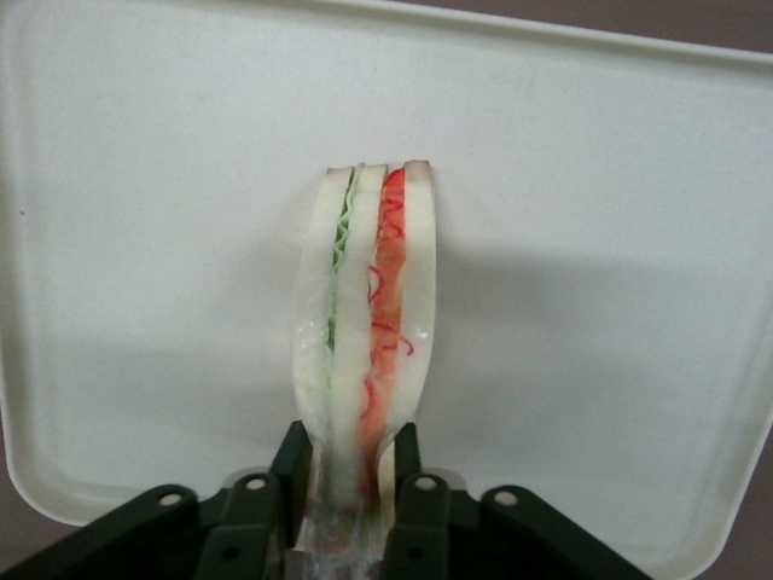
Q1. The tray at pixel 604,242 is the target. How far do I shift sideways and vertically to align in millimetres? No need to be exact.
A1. 113 to the right, 68 up

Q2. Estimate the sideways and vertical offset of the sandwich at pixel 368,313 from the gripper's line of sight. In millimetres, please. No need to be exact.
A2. 5 to the right, 48 up

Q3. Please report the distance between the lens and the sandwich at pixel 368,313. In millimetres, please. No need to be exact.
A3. 150

